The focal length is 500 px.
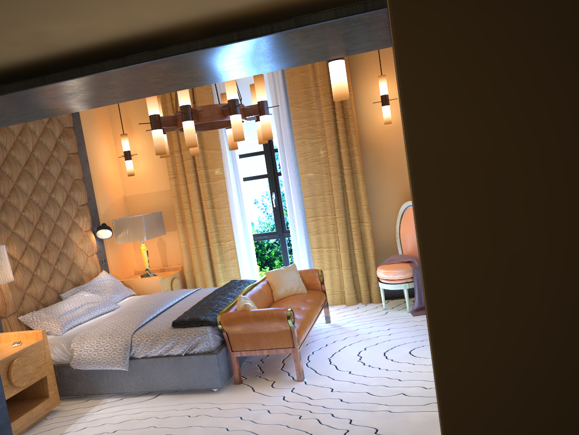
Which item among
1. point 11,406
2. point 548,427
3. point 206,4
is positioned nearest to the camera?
point 548,427

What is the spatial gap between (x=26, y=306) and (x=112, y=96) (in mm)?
3164

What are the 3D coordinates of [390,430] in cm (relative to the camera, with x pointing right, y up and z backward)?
(62, -123, -305)

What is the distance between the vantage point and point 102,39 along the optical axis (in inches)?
71.0

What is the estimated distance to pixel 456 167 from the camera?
3.73 feet

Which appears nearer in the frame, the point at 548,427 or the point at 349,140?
the point at 548,427

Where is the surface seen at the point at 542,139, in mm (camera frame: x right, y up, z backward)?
(550, 192, -1089)

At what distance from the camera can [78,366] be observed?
412cm

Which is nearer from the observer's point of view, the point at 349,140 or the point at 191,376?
the point at 191,376

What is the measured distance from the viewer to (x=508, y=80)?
3.57 ft

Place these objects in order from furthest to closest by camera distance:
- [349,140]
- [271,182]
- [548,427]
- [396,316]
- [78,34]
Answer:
[271,182] > [349,140] > [396,316] > [78,34] > [548,427]

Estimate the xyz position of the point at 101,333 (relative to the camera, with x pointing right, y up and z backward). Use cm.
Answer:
(-159, -89, -424)

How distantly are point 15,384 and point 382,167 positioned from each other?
422 cm

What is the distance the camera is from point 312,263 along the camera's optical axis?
6.15m

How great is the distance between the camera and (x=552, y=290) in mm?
1125

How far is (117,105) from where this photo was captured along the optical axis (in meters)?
6.53

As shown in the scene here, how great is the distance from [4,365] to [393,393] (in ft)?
9.22

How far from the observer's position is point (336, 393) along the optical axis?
3657 mm

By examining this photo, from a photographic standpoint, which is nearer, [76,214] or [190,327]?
[190,327]

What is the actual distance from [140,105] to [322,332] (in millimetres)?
3723

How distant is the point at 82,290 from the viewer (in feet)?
17.5

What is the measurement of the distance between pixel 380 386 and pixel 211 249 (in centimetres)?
320

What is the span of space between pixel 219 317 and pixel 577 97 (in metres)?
3.36
